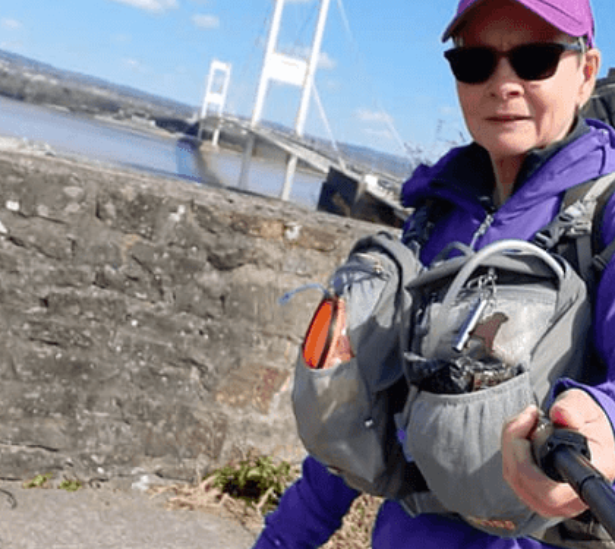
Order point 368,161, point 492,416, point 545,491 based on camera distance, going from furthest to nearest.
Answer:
point 368,161
point 492,416
point 545,491

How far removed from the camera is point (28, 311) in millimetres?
4249

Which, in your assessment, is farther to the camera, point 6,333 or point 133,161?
point 133,161

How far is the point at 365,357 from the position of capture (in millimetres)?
1664

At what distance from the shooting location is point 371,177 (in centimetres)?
2759

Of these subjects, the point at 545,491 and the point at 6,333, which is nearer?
the point at 545,491

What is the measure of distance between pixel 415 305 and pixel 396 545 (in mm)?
397

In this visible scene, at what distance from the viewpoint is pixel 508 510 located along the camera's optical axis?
139cm

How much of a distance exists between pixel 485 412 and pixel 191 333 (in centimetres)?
319

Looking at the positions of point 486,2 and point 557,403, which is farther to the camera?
point 486,2

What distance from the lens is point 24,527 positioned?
4039 millimetres

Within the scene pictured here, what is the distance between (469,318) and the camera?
1.45 metres

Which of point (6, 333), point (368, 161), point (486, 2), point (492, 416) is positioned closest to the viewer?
point (492, 416)

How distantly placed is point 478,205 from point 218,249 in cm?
278

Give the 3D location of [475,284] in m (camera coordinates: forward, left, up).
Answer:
(1.50, -0.23, -0.01)

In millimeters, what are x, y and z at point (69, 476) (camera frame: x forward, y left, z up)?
(4415, 968, -821)

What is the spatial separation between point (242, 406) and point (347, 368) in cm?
300

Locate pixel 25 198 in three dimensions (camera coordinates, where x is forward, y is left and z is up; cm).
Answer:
(419, 107, 29)

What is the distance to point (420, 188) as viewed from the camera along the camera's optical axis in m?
1.88

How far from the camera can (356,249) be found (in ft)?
6.09

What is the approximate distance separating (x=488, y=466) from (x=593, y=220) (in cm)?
40

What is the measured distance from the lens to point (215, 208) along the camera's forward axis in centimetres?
448

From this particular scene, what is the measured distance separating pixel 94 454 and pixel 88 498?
18 centimetres
